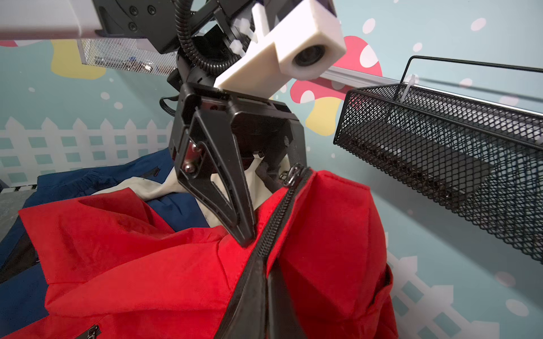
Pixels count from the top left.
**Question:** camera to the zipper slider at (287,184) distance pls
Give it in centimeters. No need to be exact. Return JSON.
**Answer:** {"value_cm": 11}

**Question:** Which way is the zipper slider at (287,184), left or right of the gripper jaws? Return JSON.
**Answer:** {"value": "right"}

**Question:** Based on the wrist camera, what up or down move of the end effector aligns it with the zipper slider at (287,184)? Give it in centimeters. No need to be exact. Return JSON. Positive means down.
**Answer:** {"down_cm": -3}

